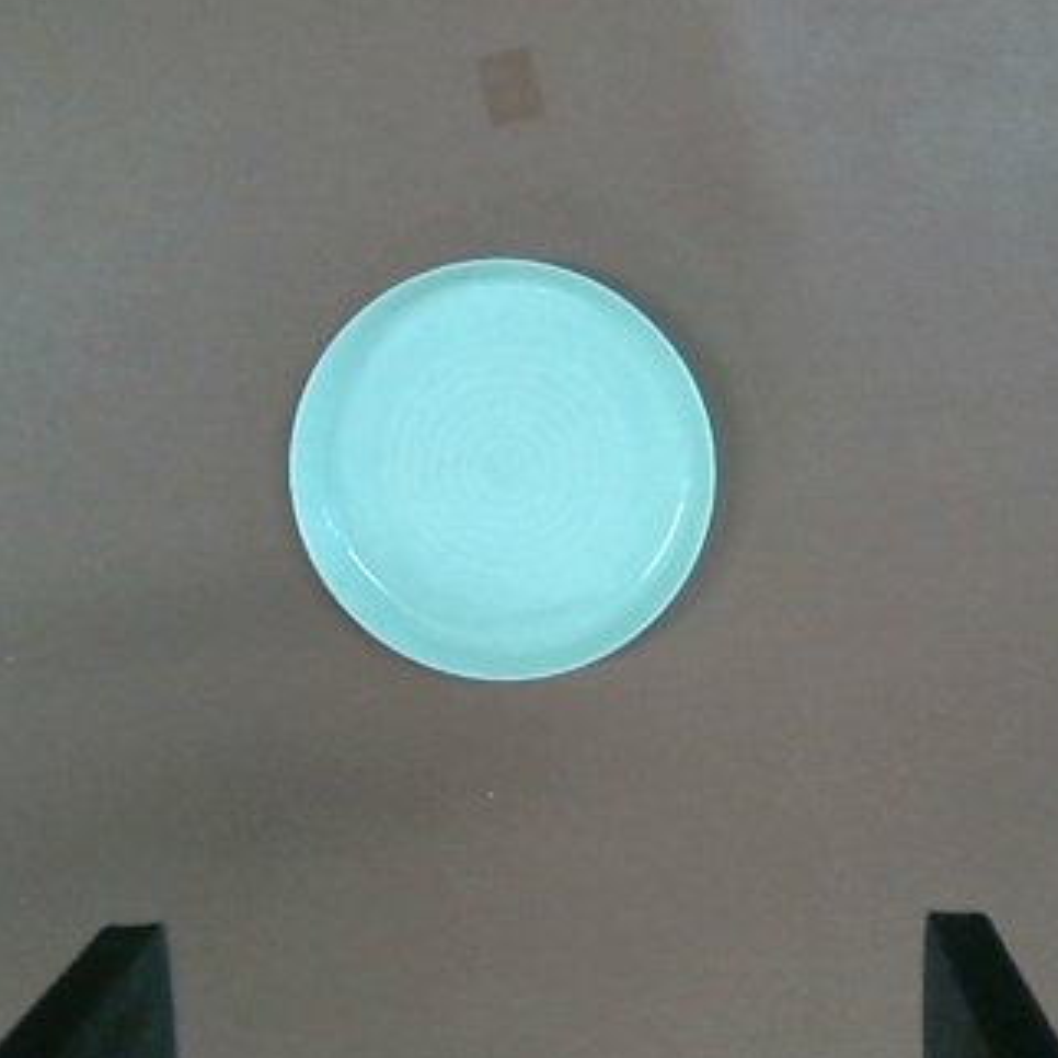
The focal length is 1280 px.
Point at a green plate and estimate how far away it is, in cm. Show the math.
Location: (507, 471)
Edges: (350, 319), (652, 621)
Size in pixels = sqrt((652 - 350)^2 + (621 - 319)^2) = 427 px
Physical size: about 18.9 cm
Depth = focal length * physical size / size in pixels = 1280 * 18.9 / 427 = 56.7 cm
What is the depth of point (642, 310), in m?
0.558
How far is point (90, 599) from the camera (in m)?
0.576
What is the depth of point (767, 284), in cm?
55.6
